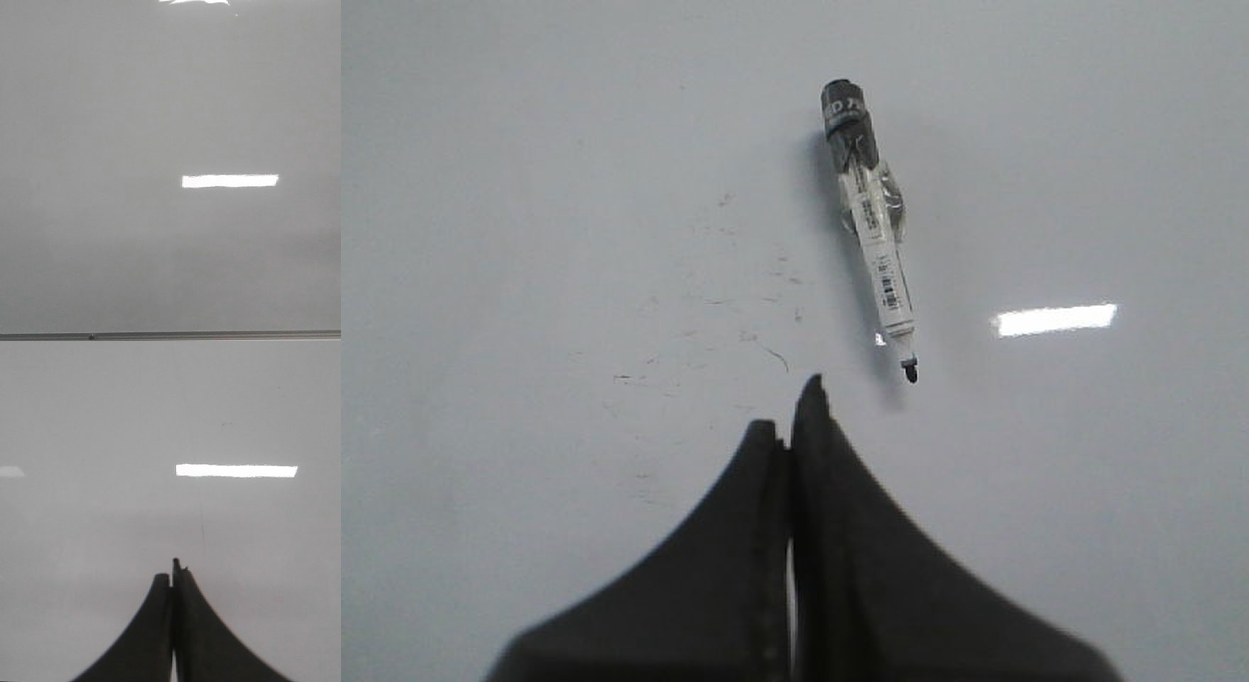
Estimate how far from the lens the marker located at column 870, row 226 is. Answer in centimetres. 30.7 centimeters
I want to know how far pixel column 566, row 289 is from the camera. Answer in centimetres. 33.8 centimeters
the depth at pixel column 653, row 476? Answer in centimetres. 32.5 centimeters
Estimate the camera's range to the whiteboard located at column 511, row 172. Answer in centimetres. 34.7 centimeters
How much farther off is pixel column 561, row 185 than pixel column 753, row 435? Answer in centimetres. 22.3 centimeters
I need to know: is pixel column 1106, row 401 over 10 centimeters from the camera? (Y/N) Y
